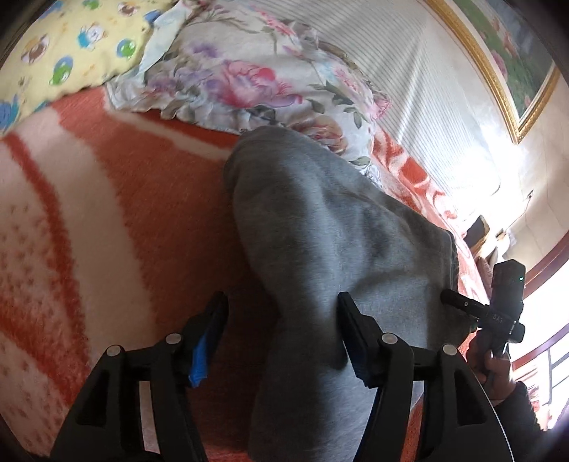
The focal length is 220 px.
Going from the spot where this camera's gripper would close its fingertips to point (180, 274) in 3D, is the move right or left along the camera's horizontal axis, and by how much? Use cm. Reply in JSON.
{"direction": "left", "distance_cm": 6.3}

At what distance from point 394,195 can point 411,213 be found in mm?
209

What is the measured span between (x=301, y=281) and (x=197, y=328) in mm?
49

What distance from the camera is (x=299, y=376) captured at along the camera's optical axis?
7.8cm

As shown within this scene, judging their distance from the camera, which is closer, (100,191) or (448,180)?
(100,191)

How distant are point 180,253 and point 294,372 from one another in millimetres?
103

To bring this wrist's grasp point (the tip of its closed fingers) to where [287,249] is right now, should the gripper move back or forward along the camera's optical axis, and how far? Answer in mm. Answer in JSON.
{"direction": "back", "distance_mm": 29}

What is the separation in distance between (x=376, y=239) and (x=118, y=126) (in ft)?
0.822

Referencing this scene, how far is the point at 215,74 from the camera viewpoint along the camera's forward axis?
0.623 feet

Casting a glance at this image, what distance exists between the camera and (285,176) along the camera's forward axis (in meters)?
0.124

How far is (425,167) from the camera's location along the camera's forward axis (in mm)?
523

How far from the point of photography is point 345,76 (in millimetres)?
283

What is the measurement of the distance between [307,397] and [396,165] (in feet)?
1.918

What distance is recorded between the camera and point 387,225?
171mm

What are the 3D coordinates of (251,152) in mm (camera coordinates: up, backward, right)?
(60, -142, -19)

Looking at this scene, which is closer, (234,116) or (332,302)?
(332,302)

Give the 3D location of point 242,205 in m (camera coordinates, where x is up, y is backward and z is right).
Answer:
(0.020, -0.127, -0.022)

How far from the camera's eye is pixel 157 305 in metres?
0.112

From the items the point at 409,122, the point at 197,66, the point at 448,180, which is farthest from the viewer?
the point at 448,180

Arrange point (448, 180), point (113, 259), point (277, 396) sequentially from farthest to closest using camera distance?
1. point (448, 180)
2. point (113, 259)
3. point (277, 396)

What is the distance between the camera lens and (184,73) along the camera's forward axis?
0.177 m

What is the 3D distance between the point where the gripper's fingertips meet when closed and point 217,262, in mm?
49

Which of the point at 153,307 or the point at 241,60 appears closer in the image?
the point at 153,307

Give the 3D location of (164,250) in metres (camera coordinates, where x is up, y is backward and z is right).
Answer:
(-0.008, -0.130, -0.076)

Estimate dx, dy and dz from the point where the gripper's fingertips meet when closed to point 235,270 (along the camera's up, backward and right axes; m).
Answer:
(0.013, -0.021, -0.030)

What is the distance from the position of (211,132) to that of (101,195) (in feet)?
0.428

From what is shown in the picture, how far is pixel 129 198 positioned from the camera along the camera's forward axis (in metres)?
0.130
